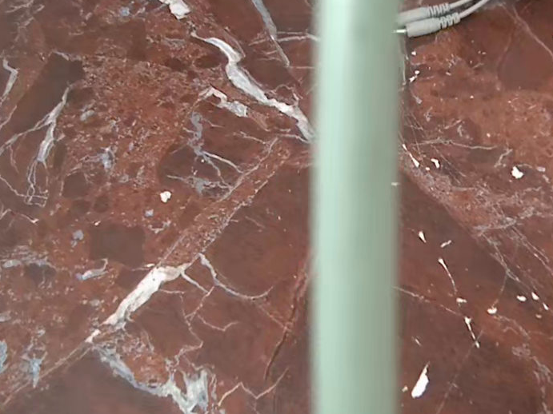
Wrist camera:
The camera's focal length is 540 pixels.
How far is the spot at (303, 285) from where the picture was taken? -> 26.5 cm
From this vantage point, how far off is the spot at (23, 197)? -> 33.9 cm
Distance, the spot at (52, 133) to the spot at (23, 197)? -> 4.3 cm
